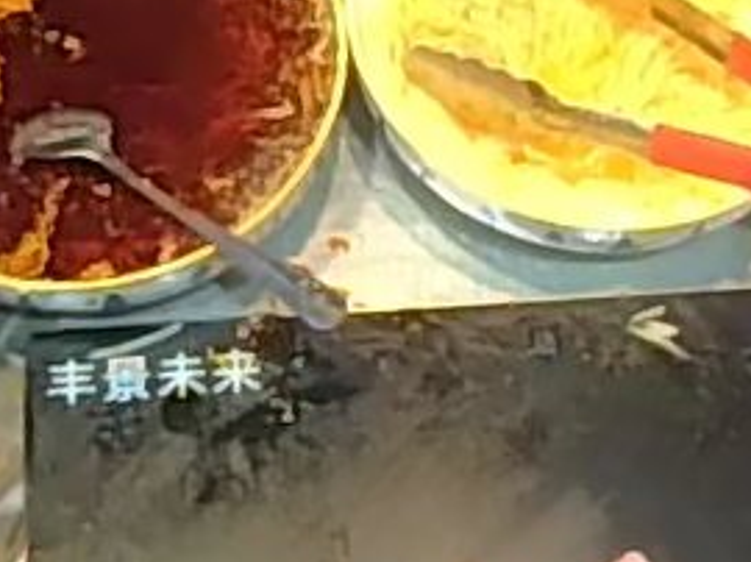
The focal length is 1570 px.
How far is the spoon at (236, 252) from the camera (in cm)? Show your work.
Edges: (24, 122), (346, 305)
Actual size across the view ≈ 15.1 cm
Apparent size = √((346 − 24)² + (305 − 122)²) = 370 px
Distance = focal length × actual size ÷ apparent size = 1570 × 15.1 ÷ 370 = 64.1 cm
